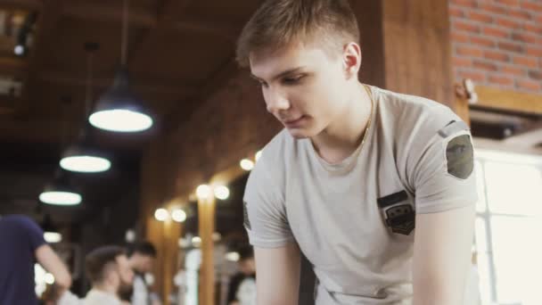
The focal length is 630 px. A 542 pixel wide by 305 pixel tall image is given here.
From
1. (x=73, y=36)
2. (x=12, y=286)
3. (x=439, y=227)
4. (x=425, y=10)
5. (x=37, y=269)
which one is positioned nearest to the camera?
(x=439, y=227)

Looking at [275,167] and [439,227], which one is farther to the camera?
[275,167]

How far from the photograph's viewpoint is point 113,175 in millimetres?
10906

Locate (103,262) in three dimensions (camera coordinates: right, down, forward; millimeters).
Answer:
(-1001, 659, 3779)

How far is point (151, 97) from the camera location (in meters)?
6.96

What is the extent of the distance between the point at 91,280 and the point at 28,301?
113cm

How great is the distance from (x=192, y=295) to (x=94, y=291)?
9.46 feet

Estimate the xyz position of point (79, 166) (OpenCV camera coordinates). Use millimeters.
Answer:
(-1446, 104, 4773)

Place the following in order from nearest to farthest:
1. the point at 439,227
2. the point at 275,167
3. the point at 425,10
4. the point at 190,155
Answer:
the point at 439,227, the point at 275,167, the point at 425,10, the point at 190,155

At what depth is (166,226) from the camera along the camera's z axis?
7555mm

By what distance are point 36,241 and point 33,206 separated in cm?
1285

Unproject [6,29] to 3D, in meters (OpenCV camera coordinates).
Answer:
(-2.46, -1.14, 5.87)

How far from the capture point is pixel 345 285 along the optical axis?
131cm

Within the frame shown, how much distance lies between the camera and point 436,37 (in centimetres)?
358

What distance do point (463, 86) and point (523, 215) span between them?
4.10 feet

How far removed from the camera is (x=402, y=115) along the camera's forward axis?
1.21 metres

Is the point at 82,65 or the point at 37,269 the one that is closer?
the point at 82,65

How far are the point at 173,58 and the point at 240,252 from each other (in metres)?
1.92

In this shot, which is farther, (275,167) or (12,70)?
(12,70)

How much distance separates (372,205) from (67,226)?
16.5 m

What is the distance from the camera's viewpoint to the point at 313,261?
1.37m

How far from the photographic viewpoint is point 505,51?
388cm

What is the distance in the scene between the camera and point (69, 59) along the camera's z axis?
231 inches
